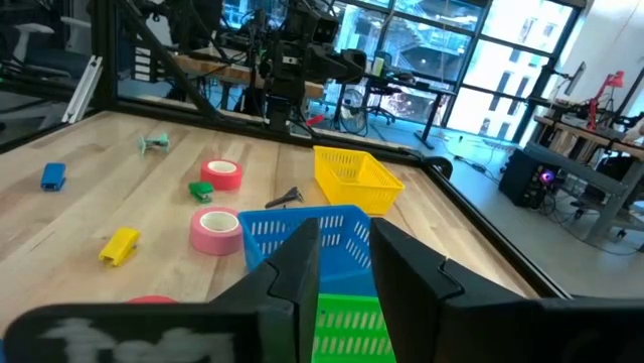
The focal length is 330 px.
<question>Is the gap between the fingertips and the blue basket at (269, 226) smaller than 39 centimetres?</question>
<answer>Yes</answer>
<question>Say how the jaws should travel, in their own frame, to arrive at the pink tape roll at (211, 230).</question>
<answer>Left: 12.9 centimetres, down: 12.0 centimetres, forward: 21.7 centimetres</answer>
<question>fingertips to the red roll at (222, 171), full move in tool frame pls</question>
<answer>Left: 15.8 centimetres, down: 10.6 centimetres, forward: 36.8 centimetres</answer>
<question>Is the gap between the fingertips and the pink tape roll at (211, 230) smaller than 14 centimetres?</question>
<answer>No</answer>
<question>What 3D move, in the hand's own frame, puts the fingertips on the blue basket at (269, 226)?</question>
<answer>Left: 6.7 centimetres, down: 11.6 centimetres, forward: 21.9 centimetres</answer>
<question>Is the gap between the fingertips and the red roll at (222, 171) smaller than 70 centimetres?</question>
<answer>Yes</answer>
